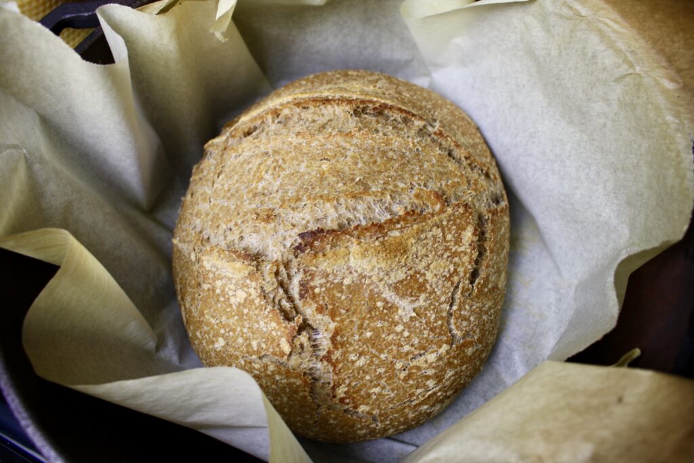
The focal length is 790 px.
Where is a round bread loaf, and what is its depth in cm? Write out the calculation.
Location: (345, 254)
Opposite edges: (339, 70), (353, 440)
Span in pixels = sqrt((353 - 339)^2 + (440 - 70)^2) = 370 px
Physical span: about 20.5 cm
Distance = focal length * physical span / span in pixels = 790 * 20.5 / 370 = 43.8 cm
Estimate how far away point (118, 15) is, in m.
0.452
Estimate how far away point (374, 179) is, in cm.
43.6
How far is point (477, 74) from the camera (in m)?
0.503
